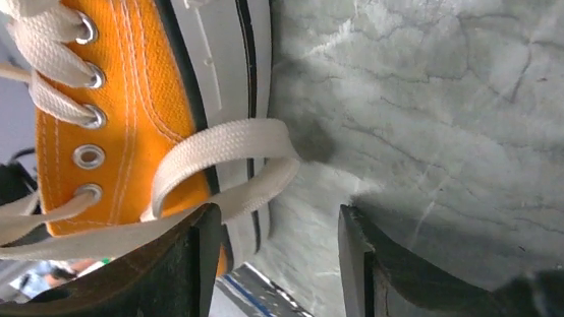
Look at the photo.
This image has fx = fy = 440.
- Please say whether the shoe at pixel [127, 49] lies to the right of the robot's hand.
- No
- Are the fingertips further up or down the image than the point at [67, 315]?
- Up
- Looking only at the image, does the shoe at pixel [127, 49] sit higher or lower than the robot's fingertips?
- Higher
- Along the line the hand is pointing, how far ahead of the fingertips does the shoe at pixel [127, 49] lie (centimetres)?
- 0.8 centimetres
